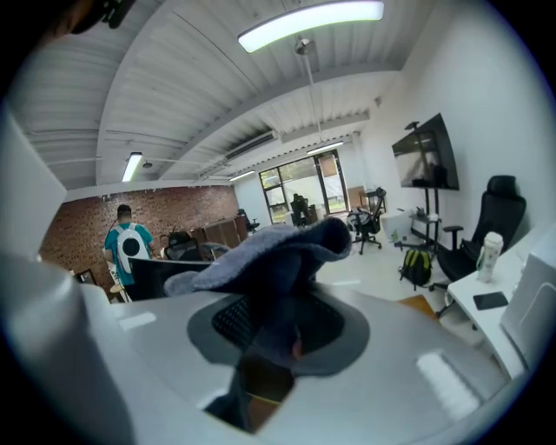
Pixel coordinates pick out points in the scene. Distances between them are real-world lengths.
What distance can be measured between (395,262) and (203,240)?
3.527 m

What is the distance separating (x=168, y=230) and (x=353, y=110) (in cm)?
565.9

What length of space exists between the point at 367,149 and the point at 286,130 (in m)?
2.521

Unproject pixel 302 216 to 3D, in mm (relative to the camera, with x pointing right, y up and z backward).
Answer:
(632, 42, -3507)

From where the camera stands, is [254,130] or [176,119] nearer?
[176,119]

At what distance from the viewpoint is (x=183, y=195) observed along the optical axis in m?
3.556

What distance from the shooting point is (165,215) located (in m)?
2.973

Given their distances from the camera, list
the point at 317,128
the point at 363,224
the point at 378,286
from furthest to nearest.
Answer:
1. the point at 317,128
2. the point at 363,224
3. the point at 378,286

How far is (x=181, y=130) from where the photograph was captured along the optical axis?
1.735 metres

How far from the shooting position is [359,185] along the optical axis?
4.064 meters

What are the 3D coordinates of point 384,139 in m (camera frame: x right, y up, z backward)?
(2.333, 1.756, -2.167)

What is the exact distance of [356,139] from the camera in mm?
3580

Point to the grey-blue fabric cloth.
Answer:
(278, 252)

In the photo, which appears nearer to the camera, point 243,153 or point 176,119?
point 176,119

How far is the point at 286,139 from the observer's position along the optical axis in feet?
10.530

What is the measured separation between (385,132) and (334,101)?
127.9 cm

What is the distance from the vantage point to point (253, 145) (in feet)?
9.185

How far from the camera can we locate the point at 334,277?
1615mm
